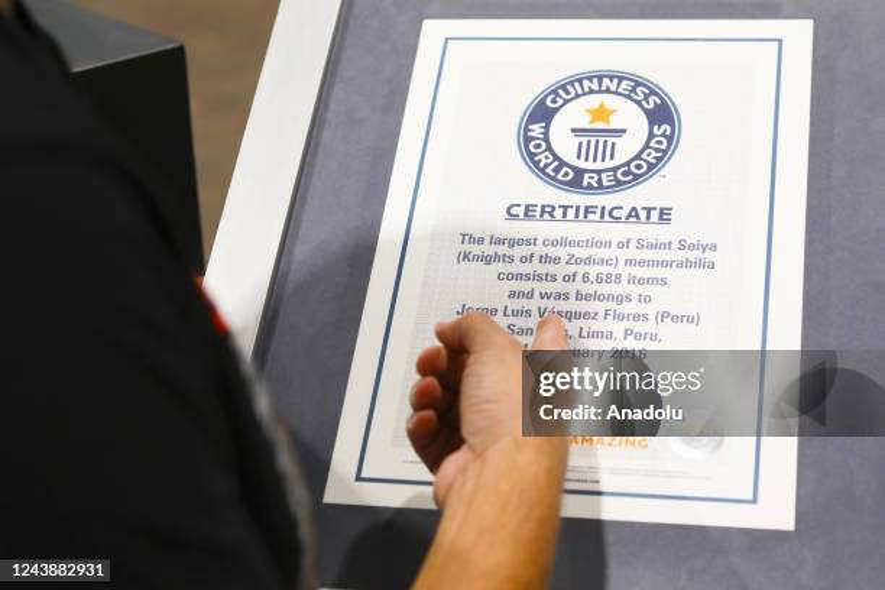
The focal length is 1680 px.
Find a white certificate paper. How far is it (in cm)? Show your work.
Position in the image: (595, 237)
Edge pixels: (430, 506), (690, 20)
Size in pixels = √((690 - 430)² + (506 - 20)²) = 551 px
True size ≈ 38.0 cm
Depth = focal length · true size / size in pixels = 1680 · 38.0 / 551 = 115.9 cm
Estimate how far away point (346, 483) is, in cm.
111.8
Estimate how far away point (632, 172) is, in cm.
116.7
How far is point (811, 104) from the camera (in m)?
1.16
